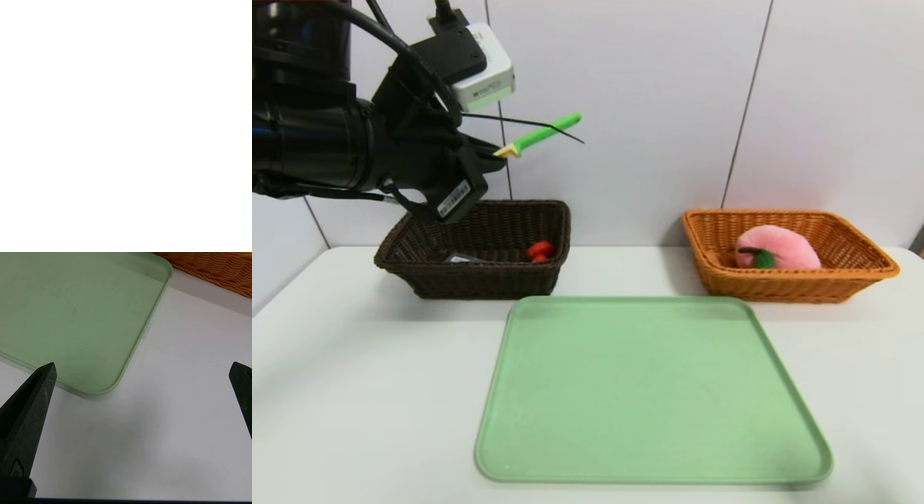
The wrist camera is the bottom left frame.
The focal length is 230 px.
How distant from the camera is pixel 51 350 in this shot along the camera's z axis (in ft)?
0.98

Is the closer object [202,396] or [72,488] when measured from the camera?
[72,488]

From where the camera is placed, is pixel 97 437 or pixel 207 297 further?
pixel 207 297

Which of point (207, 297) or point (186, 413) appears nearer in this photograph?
point (186, 413)

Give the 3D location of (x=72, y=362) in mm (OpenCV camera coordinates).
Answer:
(-69, -21, 293)

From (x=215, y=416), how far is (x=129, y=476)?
0.13m

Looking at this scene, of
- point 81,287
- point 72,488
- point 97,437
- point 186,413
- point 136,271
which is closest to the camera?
point 72,488

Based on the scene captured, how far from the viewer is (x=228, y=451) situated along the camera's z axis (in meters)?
0.26

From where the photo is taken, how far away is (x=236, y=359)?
1.040 ft

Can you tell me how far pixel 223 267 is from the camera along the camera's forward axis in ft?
1.10

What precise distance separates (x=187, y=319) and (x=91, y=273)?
0.551ft

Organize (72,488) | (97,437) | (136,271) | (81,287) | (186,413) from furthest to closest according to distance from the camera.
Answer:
(136,271) → (81,287) → (186,413) → (97,437) → (72,488)

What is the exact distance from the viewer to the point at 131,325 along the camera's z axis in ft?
1.07

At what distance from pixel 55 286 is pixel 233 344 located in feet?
0.91

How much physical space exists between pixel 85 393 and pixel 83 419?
0.101ft

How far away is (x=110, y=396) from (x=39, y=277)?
223mm

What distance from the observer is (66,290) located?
343 mm

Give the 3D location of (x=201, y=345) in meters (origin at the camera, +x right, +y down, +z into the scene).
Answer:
(0.106, -0.045, 0.321)

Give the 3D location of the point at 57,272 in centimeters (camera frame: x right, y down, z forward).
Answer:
(-10.8, -16.6, 35.6)

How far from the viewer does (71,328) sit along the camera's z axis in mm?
314

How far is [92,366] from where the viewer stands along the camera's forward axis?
0.960 feet

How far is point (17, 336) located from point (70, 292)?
0.10m

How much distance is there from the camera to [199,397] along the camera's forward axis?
0.29m
